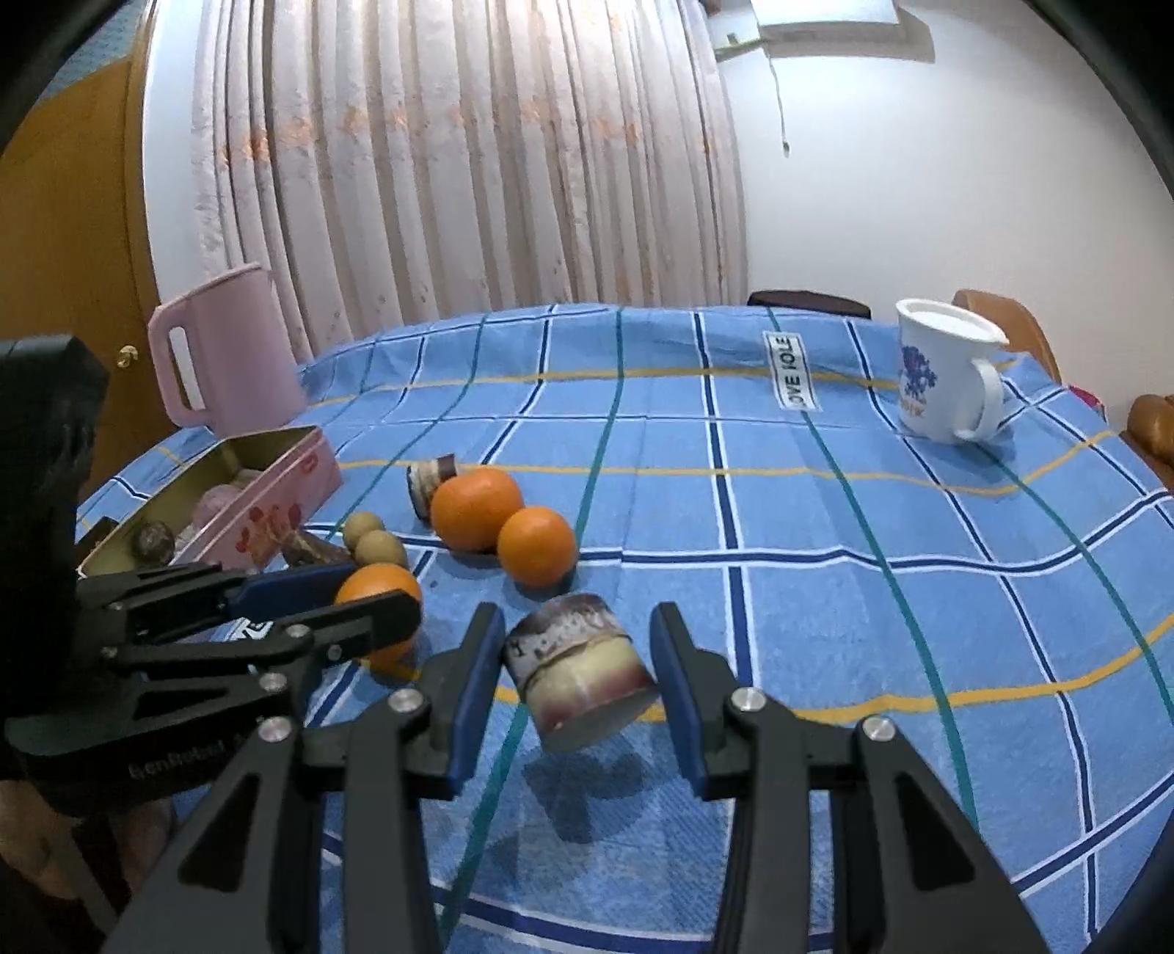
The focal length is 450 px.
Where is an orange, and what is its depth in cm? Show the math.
Pixel: (536, 541)
Endpoints: (508, 518), (564, 574)
Size in the image = sqrt((564 - 508)**2 + (574 - 518)**2) = 79 px
Physical size ~ 3.4 cm
Depth = focal length * physical size / size in the image = 450 * 3.4 / 79 = 19.4 cm
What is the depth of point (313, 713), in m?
0.143
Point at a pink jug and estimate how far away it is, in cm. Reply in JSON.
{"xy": [230, 319], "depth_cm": 38.2}
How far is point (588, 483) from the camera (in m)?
0.267
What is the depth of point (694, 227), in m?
1.801
